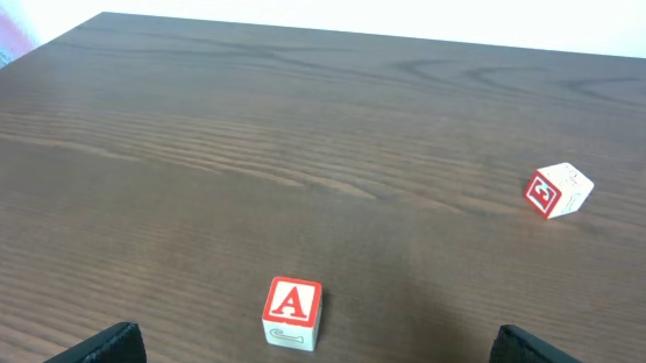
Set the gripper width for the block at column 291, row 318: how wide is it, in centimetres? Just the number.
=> 3.1
